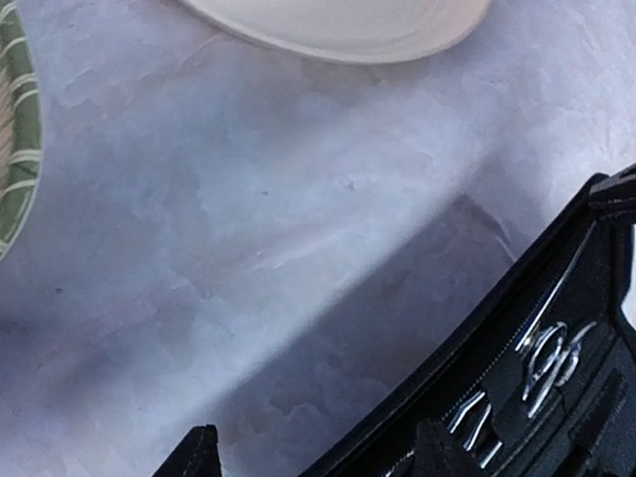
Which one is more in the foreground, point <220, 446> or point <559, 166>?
Point <220, 446>
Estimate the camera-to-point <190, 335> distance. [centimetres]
16.5cm
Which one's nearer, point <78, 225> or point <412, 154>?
Point <78, 225>
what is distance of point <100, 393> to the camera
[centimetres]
15.1cm
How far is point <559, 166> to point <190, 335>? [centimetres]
21.7cm
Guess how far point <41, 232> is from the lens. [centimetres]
15.1cm
